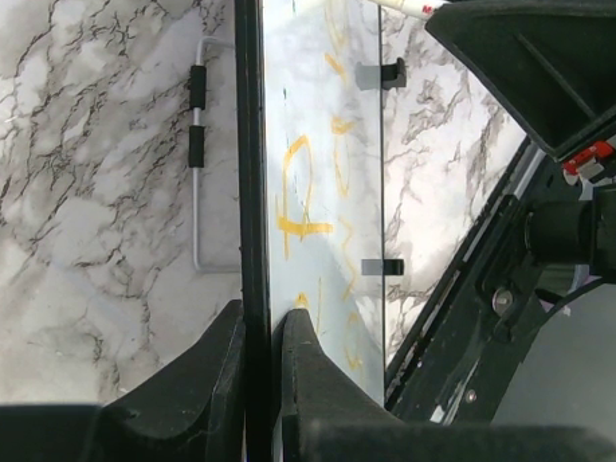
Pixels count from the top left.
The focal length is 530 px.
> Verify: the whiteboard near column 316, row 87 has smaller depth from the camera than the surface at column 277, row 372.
No.
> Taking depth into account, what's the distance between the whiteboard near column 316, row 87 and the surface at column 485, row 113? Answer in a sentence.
A string stretched from the whiteboard near column 316, row 87 to the surface at column 485, row 113 would measure 15.0 inches.
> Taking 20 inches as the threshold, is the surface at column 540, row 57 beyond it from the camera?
No.
